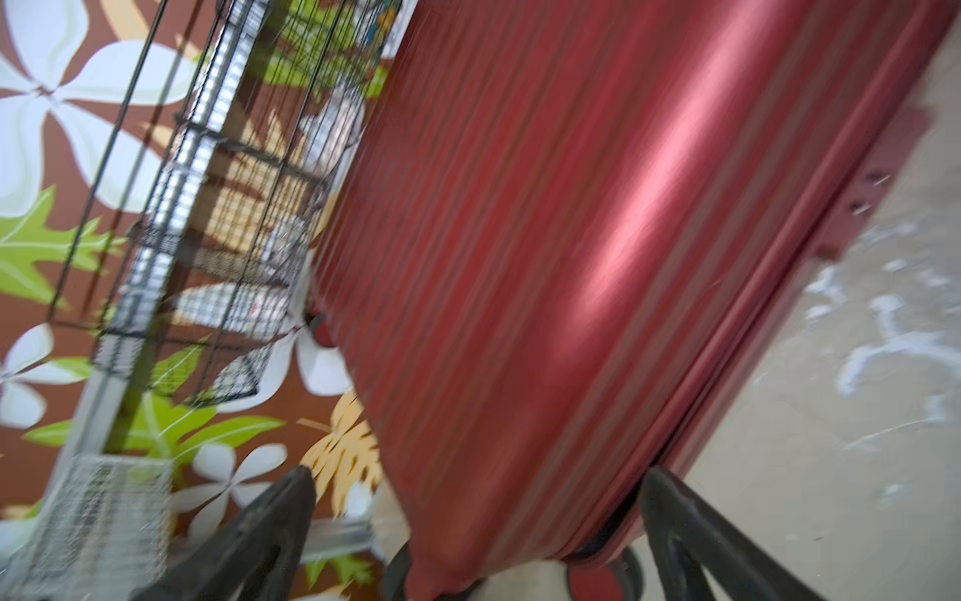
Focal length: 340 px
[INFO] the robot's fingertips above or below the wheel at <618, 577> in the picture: above
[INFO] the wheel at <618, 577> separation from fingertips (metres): 0.278
